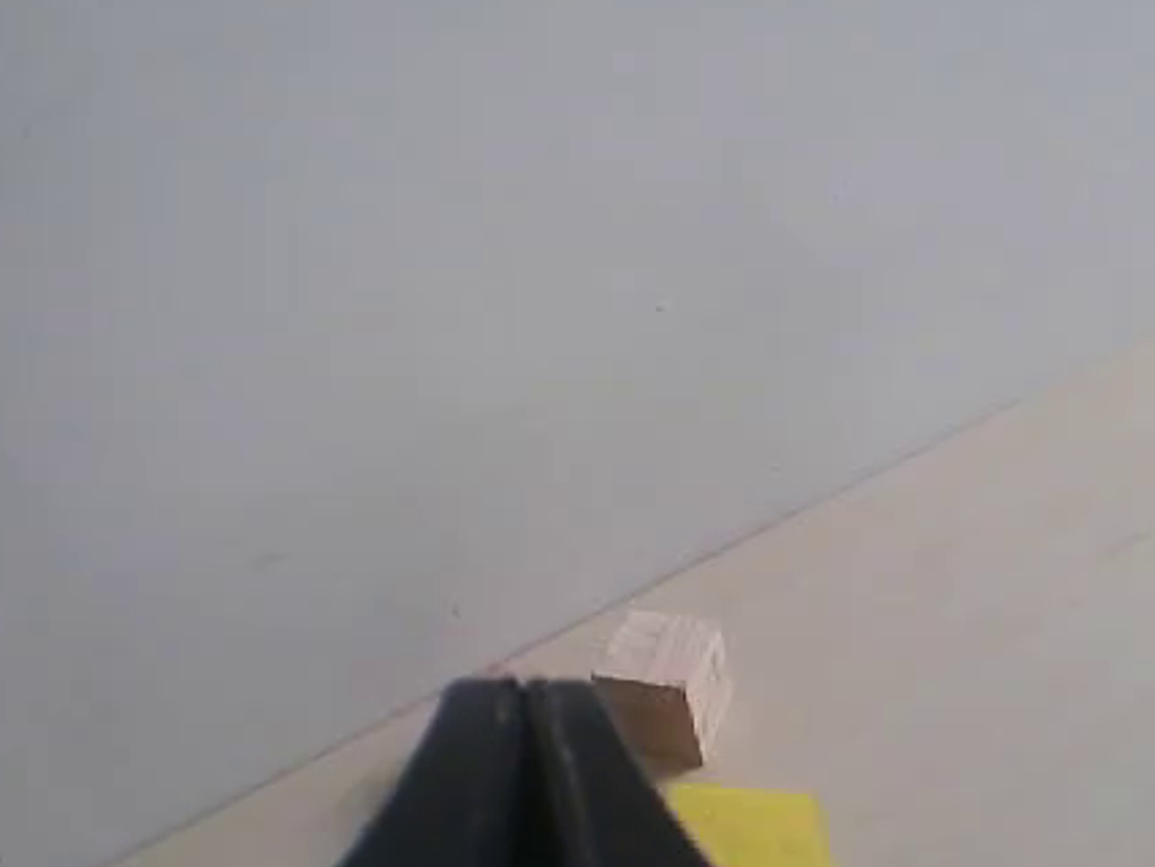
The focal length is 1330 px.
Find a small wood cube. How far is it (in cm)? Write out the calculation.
Location: (662, 675)
Endpoints: (604, 662), (724, 712)
Apparent span = sqrt((724 - 604)^2 + (712 - 662)^2) = 130 px
Physical span: about 6.5 cm
Depth = focal length * physical span / apparent span = 1330 * 6.5 / 130 = 66.5 cm
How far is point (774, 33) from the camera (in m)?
0.670
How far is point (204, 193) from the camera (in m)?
0.577
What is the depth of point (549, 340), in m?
0.682
